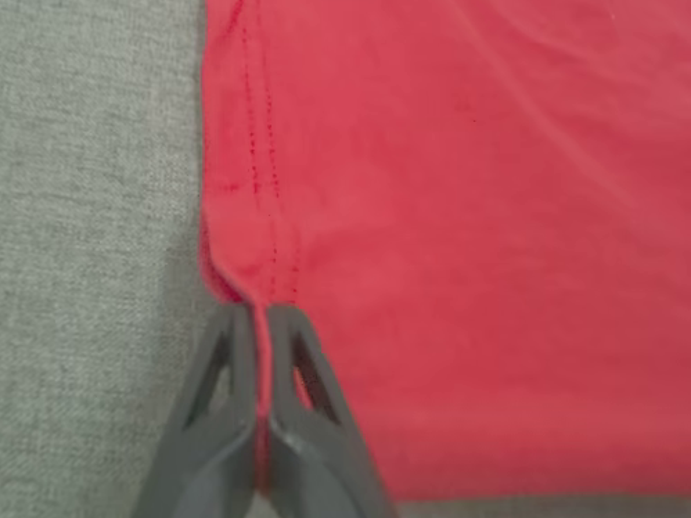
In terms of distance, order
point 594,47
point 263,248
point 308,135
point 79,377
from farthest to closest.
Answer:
point 594,47
point 308,135
point 263,248
point 79,377

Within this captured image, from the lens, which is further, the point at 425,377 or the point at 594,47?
the point at 594,47

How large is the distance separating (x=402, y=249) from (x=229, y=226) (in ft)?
0.14

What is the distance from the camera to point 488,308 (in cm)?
16.9

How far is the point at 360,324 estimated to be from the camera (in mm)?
150

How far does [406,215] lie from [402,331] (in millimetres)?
33

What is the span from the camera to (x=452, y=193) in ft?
0.60

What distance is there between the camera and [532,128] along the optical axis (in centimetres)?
20.8

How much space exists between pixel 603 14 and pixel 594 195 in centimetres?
10.1

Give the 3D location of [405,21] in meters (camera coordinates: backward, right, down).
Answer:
(-0.213, 0.018, -0.072)

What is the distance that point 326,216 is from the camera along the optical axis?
0.16m

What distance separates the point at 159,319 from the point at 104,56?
7.1 cm

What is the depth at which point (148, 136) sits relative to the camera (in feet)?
0.50

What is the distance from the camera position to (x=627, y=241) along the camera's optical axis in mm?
197

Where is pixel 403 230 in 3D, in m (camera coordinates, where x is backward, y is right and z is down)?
(-0.171, 0.014, -0.007)

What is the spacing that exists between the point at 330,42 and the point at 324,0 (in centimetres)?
1.8

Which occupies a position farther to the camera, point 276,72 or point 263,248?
point 276,72

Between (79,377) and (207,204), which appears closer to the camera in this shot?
(79,377)

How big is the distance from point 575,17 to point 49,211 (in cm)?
20.7

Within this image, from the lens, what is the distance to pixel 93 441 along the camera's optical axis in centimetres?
11.4

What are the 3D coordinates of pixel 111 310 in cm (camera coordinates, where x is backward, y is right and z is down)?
(-12.8, -4.6, 1.0)

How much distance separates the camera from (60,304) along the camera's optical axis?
124mm

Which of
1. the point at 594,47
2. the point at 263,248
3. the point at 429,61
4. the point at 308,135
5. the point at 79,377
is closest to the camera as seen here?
the point at 79,377
